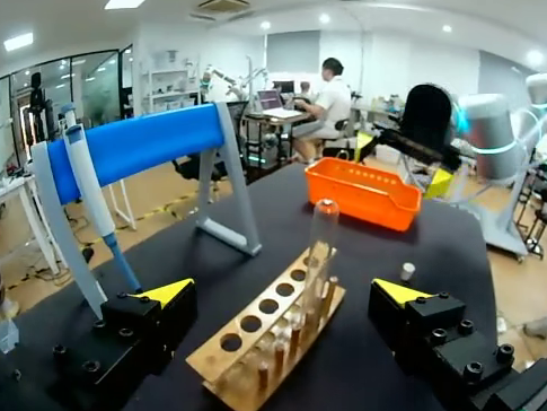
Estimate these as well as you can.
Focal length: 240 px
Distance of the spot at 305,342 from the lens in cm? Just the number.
27
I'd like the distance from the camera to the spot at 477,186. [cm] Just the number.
261
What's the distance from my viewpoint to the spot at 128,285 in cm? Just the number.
35
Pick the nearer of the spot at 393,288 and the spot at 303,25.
spot at 393,288
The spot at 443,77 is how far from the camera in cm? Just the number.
339
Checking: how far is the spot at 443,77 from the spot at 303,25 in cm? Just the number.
322
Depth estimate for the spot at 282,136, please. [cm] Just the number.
289
